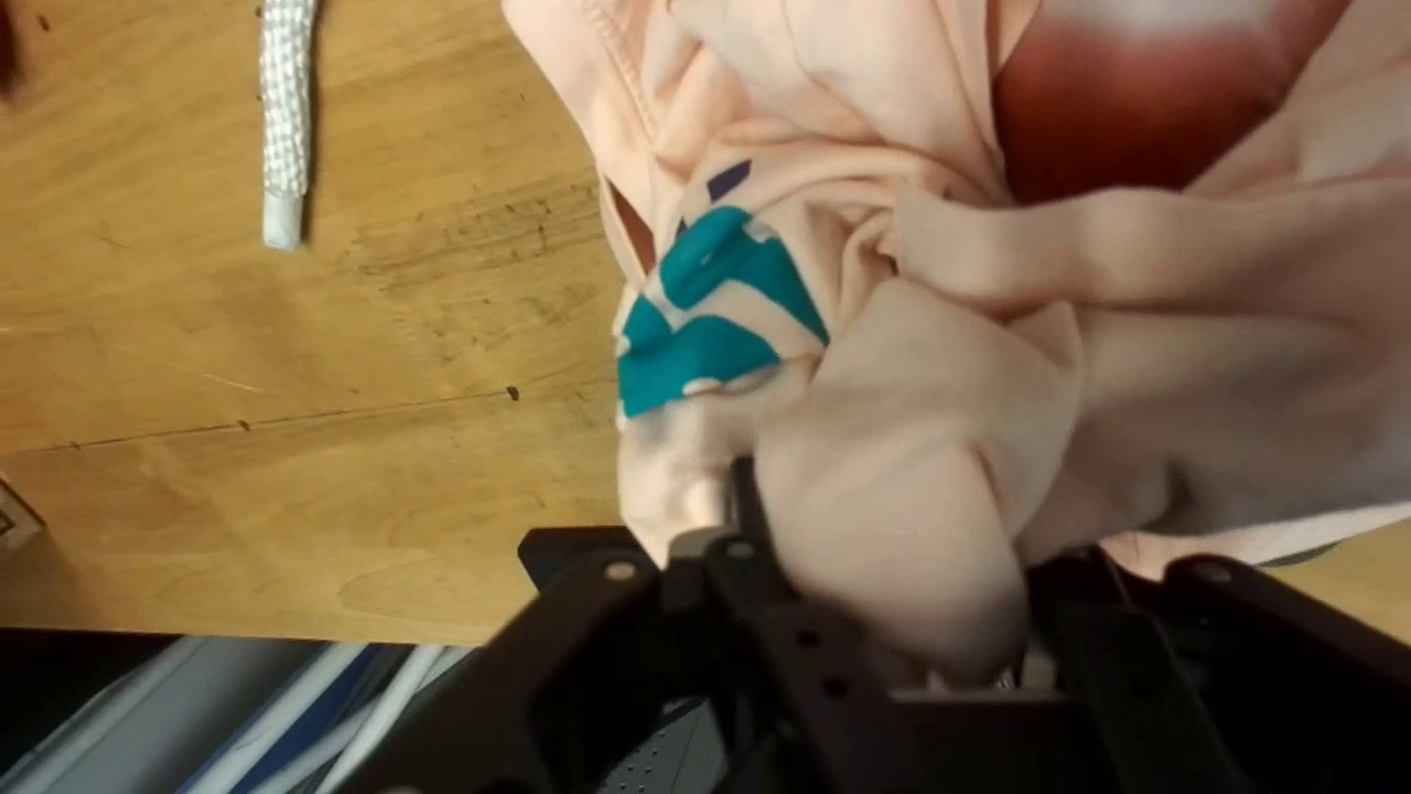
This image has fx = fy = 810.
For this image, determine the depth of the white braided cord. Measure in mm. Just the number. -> 238
